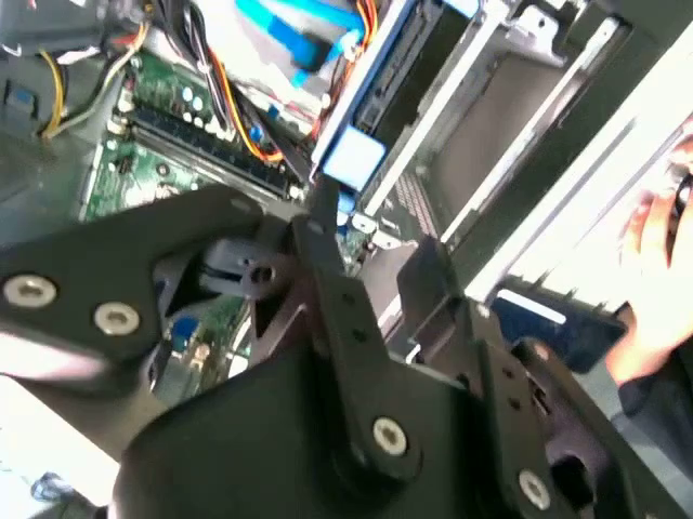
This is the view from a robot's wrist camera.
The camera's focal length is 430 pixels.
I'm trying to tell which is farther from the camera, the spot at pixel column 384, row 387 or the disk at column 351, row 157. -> The disk at column 351, row 157.
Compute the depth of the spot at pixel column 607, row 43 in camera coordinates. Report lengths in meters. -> 0.175 metres.
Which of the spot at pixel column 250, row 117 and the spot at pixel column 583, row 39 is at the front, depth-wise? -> The spot at pixel column 583, row 39.
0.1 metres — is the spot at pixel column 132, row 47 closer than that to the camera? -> No.
